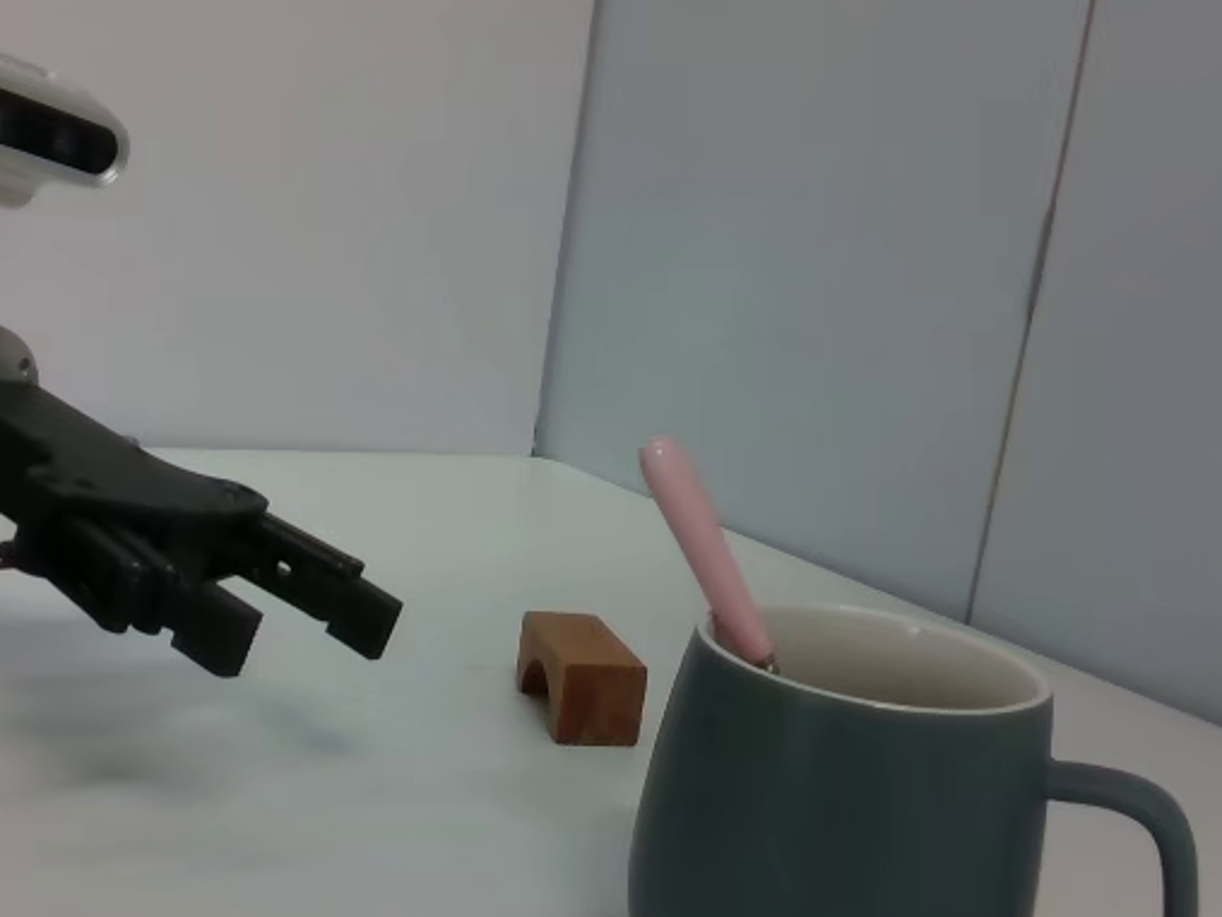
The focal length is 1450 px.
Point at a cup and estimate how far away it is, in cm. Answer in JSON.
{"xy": [838, 841], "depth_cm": 29.6}
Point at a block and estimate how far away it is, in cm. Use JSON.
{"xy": [592, 682], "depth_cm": 48.8}
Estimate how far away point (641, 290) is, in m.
0.918
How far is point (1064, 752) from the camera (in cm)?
55.2
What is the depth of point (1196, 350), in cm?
61.0
